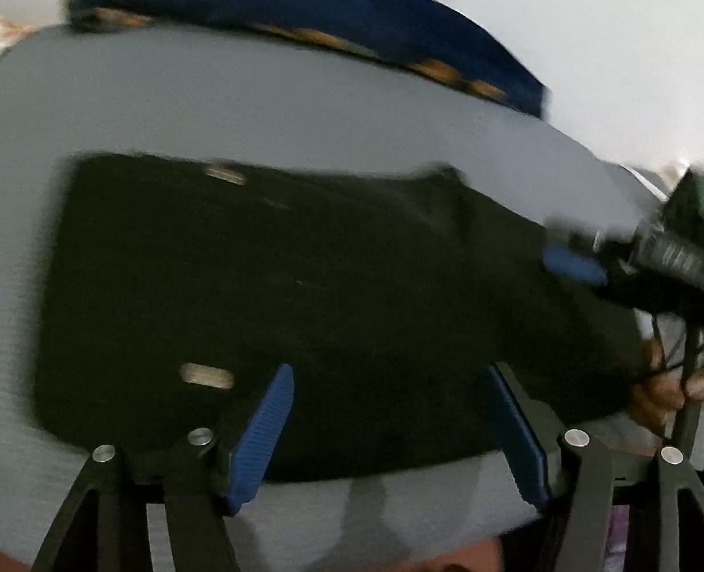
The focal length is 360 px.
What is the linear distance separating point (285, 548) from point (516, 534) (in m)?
0.133

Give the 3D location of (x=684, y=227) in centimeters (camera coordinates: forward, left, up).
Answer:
(18.3, -25.7, 4.3)

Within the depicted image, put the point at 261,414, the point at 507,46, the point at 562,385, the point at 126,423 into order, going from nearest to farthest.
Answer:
the point at 261,414 → the point at 126,423 → the point at 562,385 → the point at 507,46

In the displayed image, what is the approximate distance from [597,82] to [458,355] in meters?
0.758

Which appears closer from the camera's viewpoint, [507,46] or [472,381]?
[472,381]

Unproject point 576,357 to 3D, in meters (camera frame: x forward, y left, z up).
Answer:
(0.245, -0.182, -0.061)

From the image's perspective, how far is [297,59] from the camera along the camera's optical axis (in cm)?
38.1

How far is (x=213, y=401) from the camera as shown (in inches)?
5.89

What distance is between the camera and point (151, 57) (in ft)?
0.971

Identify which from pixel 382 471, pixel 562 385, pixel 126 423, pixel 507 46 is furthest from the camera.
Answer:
pixel 507 46

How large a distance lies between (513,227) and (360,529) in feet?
0.904

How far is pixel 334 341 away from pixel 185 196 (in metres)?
0.130

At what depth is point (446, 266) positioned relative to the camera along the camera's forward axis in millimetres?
243

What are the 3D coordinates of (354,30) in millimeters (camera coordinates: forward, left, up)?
(393, 5, 345)

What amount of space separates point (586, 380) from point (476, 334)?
11.8 centimetres

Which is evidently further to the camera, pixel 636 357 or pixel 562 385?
pixel 636 357

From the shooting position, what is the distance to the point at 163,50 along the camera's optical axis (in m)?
0.310

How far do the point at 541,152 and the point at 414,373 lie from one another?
0.474 metres

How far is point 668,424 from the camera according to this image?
153mm

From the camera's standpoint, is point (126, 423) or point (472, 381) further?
point (472, 381)

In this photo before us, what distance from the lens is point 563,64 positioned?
520 millimetres

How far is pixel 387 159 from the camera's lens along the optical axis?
31.3 centimetres

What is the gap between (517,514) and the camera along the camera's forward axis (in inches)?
6.45
